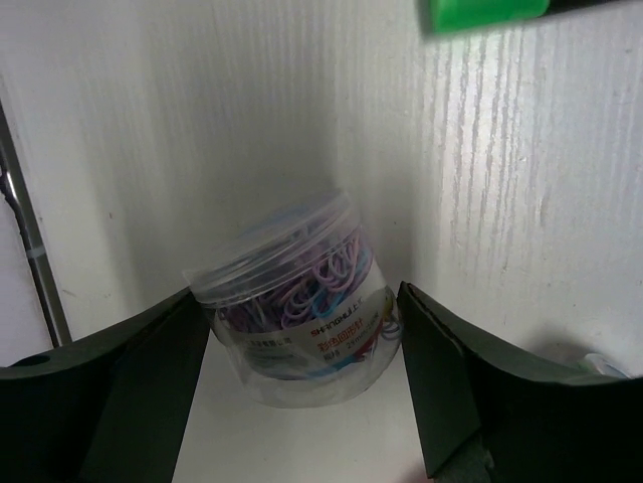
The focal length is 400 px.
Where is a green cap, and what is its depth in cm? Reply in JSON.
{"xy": [452, 15], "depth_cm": 11.8}
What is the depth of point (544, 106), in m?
0.134
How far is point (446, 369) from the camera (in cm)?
9.5
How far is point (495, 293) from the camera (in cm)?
15.7
